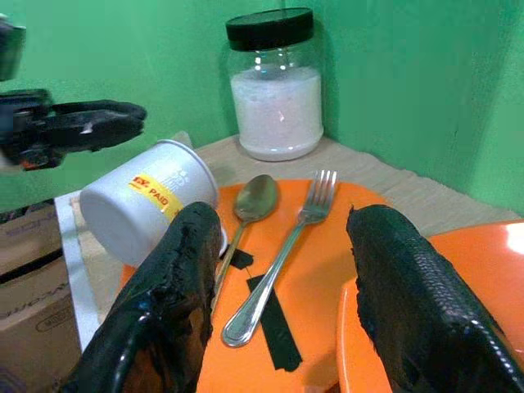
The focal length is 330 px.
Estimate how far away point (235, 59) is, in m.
0.374
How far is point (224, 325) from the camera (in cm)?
22.6
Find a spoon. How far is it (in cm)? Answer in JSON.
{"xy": [255, 202], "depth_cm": 31.8}
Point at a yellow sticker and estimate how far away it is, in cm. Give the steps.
Pixel: (144, 184)
Edge pixels: (151, 201), (164, 186)
Apparent span = sqrt((164 - 151)^2 + (201 - 186)^2) = 20 px
Real span ≈ 1.5 cm
Depth = focal length * real span / apparent span = 330 * 1.5 / 20 = 24.8 cm
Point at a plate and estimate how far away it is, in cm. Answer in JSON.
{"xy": [485, 253], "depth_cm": 19.3}
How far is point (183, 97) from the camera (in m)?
0.427
